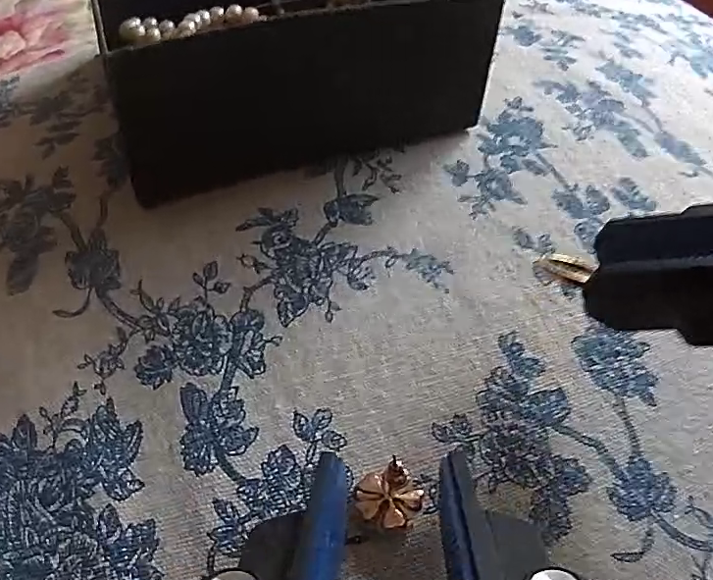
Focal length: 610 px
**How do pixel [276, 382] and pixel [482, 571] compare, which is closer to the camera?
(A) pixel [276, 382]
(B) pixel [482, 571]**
(B) pixel [482, 571]

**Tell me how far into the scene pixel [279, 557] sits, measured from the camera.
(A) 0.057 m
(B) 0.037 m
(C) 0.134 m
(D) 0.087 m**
(D) 0.087 m

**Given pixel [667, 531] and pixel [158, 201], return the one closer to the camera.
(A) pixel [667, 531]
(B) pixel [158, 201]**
(A) pixel [667, 531]

